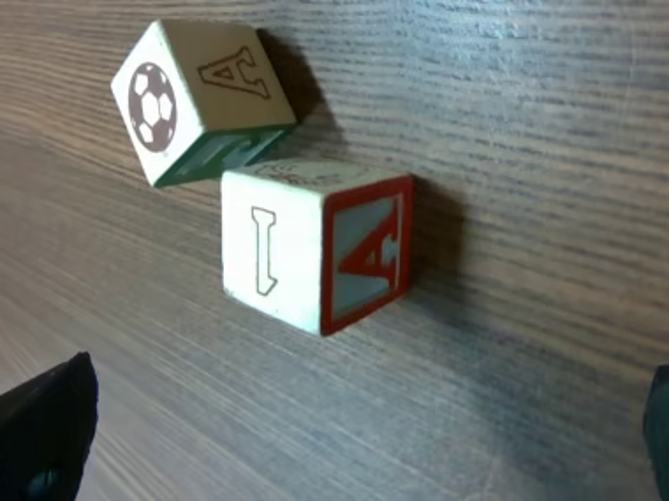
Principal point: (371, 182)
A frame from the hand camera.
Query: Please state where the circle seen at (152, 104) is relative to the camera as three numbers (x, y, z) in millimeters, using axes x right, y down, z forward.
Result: (-52, -19, 136)
